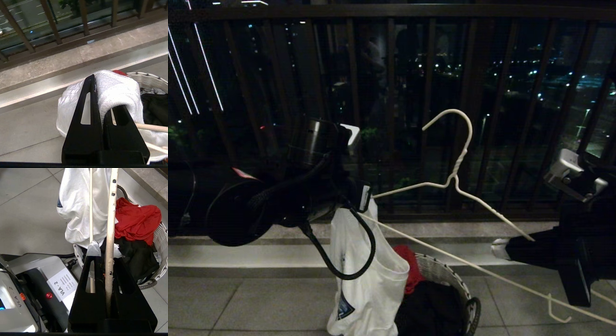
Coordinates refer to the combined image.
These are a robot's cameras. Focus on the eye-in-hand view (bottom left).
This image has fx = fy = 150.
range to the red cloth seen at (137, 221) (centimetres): 55.3
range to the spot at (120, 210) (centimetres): 61.2
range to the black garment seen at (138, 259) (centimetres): 55.0
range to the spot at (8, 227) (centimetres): 109.5
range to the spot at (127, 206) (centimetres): 60.8
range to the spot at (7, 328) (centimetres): 29.0
